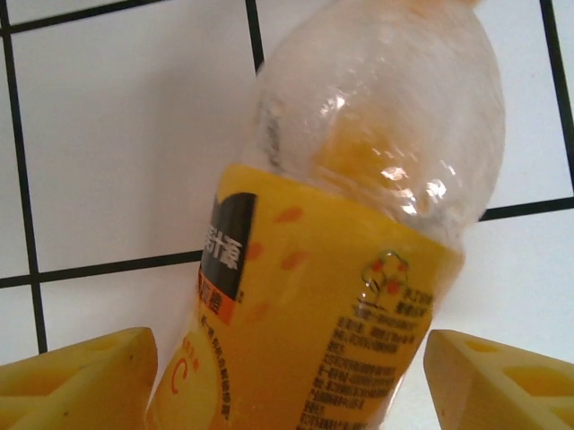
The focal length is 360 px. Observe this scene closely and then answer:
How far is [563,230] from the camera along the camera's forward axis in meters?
0.12

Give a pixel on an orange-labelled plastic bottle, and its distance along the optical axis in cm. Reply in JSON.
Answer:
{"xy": [314, 296], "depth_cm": 6.6}

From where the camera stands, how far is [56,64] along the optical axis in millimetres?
141

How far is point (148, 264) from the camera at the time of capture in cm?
13.4

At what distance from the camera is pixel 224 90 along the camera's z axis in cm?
13.2

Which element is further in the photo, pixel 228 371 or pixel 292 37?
pixel 292 37

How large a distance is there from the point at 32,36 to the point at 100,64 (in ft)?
0.11

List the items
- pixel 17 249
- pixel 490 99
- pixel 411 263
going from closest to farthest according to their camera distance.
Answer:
pixel 411 263 < pixel 490 99 < pixel 17 249

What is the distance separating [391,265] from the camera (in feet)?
0.21

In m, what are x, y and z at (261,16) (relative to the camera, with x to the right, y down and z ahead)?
(-0.009, -0.075, 0.131)

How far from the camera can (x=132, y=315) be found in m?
0.13

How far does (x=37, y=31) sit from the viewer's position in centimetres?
14.2

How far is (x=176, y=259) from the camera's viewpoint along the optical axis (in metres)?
0.13

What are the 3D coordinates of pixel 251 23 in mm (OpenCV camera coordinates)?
(-13, -72, 132)

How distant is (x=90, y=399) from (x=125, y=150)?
0.10 m

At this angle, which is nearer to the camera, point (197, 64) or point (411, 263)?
point (411, 263)

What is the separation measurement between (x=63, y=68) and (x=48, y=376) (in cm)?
12.2

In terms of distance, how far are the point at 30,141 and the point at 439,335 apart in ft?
0.53
